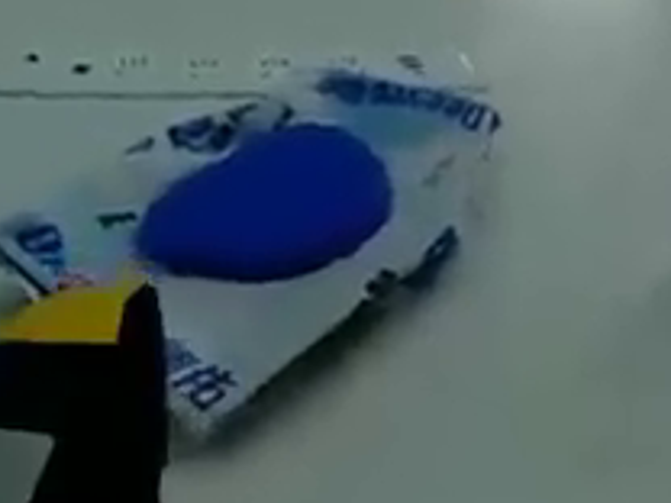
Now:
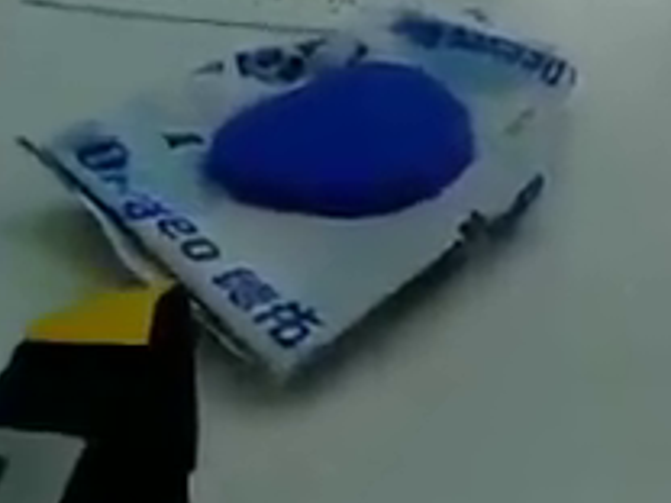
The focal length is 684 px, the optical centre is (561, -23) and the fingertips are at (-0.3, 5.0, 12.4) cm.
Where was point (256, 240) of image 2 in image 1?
[180, 309]
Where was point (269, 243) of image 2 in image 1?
[191, 311]
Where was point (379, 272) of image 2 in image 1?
[292, 333]
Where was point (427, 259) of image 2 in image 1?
[337, 319]
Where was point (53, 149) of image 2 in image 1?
out of view
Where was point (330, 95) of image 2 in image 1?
[257, 160]
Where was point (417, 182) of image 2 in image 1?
[337, 240]
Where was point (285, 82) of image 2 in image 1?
[215, 151]
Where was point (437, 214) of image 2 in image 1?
[351, 272]
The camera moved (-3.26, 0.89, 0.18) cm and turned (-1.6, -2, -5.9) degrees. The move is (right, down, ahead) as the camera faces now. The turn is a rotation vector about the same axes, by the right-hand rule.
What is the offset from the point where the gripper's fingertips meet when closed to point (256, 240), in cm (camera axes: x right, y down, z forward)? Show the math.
Match in image 1: (180, 309)
Lens distortion: too large to triangulate
Estimated depth ≈ 16.9 cm
Right of the camera ≈ -8.6 cm
Down from the camera ≈ 7.4 cm
From the fingertips = (right, down, depth) - fingertips = (-8.6, 7.4, 16.9) - (-0.3, 5.0, 12.4) = (-8.3, 2.4, 4.5) cm
Between the fingers? no
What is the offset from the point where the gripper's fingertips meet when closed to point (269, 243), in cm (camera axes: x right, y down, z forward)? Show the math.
Match in image 1: (191, 311)
Lens distortion: too large to triangulate
Estimated depth ≈ 17.1 cm
Right of the camera ≈ -8.3 cm
Down from the camera ≈ 7.5 cm
From the fingertips = (right, down, depth) - fingertips = (-8.3, 7.5, 17.1) - (-0.3, 5.0, 12.4) = (-8.0, 2.5, 4.7) cm
Between the fingers? no
